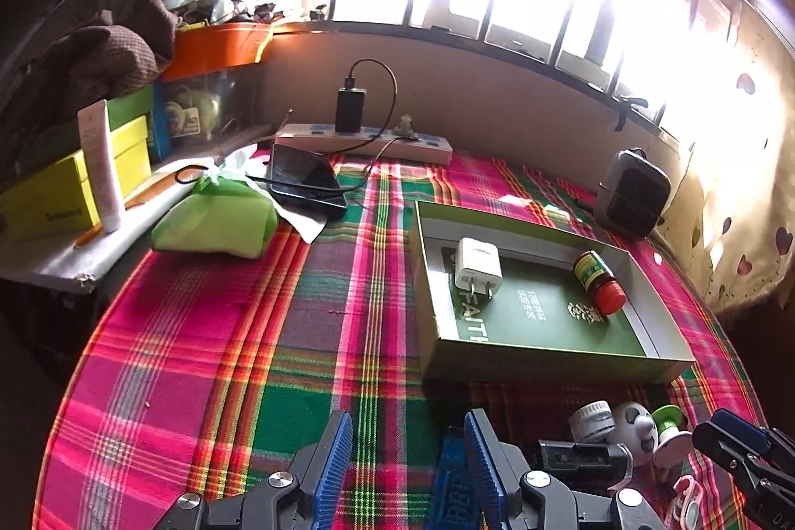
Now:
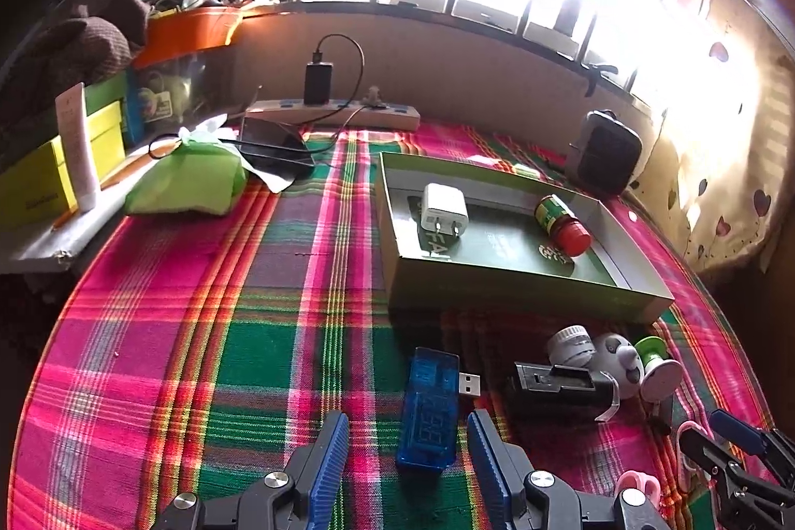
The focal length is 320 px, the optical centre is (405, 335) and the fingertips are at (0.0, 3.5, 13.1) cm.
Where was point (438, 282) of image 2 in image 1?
[472, 357]
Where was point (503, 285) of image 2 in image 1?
[534, 360]
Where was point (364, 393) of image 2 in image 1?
[397, 465]
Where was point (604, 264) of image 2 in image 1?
[630, 321]
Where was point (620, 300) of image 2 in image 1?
[643, 367]
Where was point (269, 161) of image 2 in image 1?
[300, 202]
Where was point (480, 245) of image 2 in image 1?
[513, 306]
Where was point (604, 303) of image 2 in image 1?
[627, 370]
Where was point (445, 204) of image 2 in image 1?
[480, 264]
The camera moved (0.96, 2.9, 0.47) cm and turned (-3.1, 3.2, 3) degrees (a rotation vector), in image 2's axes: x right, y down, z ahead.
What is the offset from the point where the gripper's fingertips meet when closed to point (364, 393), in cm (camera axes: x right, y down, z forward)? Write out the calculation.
In image 1: (397, 465)
Lens distortion: too large to triangulate
Depth by eye ≈ 14.2 cm
Right of the camera = (x - centre x) × depth / focal length = (364 - 405) × 14.2 / 320 = -1.8 cm
Down from the camera = (y - centre y) × depth / focal length = (393 - 335) × 14.2 / 320 = 2.6 cm
Offset = (right, down, depth) - fingertips = (-1.8, 2.6, 14.2) - (0.0, 3.5, 13.1) = (-1.8, -0.9, 1.1) cm
Would the fingertips close on that exact spot? maybe
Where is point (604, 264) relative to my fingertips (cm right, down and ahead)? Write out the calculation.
In image 1: (630, 321)
Lens distortion: too large to triangulate
Depth by eye ≈ 26.3 cm
Right of the camera ≈ 19.5 cm
Down from the camera ≈ -7.0 cm
Offset = (right, down, depth) - fingertips = (19.5, -7.0, 26.3) - (0.0, 3.5, 13.1) = (19.5, -10.5, 13.2) cm
Would the fingertips close on that exact spot? no
